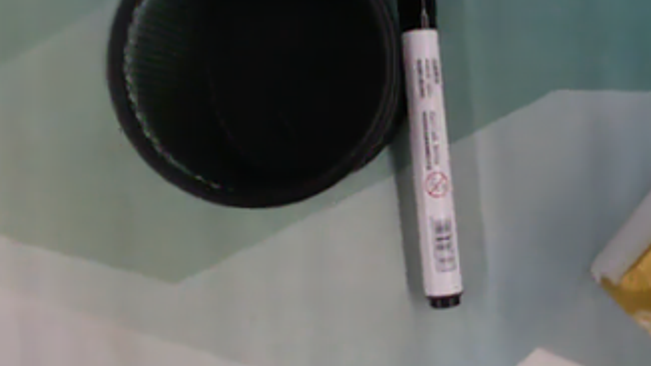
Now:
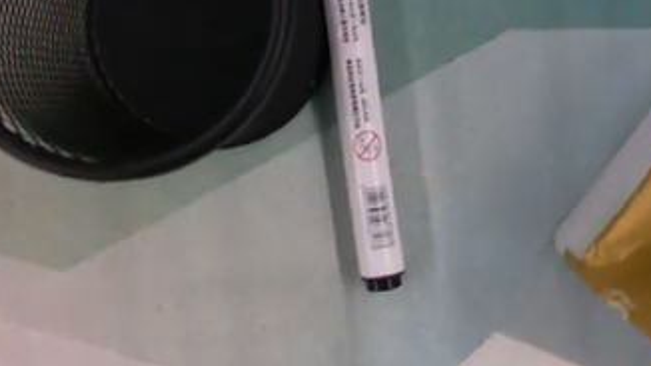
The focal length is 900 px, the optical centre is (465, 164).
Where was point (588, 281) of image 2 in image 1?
[621, 302]
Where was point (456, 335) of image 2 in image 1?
[504, 347]
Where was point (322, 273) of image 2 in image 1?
[393, 291]
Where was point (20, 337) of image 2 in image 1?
[135, 339]
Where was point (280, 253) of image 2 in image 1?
[358, 273]
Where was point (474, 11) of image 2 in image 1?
[528, 73]
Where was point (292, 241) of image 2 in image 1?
[368, 263]
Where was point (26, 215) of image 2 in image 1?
[146, 235]
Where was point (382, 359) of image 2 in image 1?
out of view
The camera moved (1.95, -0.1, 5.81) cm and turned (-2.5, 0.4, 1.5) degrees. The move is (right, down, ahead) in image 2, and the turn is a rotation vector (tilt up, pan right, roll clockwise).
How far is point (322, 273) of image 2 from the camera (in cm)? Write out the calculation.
Same point in image 1: (393, 291)
Lens distortion: small
With the camera's turn undone = (393, 291) rotated by (2.5, -0.4, -1.5) degrees = (390, 253)
Shift in x = 390 - 322 = 68 px
Pixels from centre = 390 - 465 = -75 px
Depth = (focal length * move right - pixels from centre * move ahead) / shift = (900 * 1.95 - (-75) * 5.81) / 68 = (1755 - (-435.75)) / 68 = 2190.75 / 68 = 32.2 cm
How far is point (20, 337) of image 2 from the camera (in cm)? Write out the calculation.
Same point in image 1: (135, 339)
Lens distortion: small
With the camera's turn undone = (135, 339) rotated by (2.5, -0.4, -1.5) degrees = (135, 308)
Shift in x = 135 - 20 = 115 px
Pixels from centre = 135 - 465 = -330 px
Depth = (focal length * move right - pixels from centre * move ahead) / shift = (900 * 1.95 - (-330) * 5.81) / 115 = (1755 - (-1917.3)) / 115 = 3672.3 / 115 = 31.9 cm
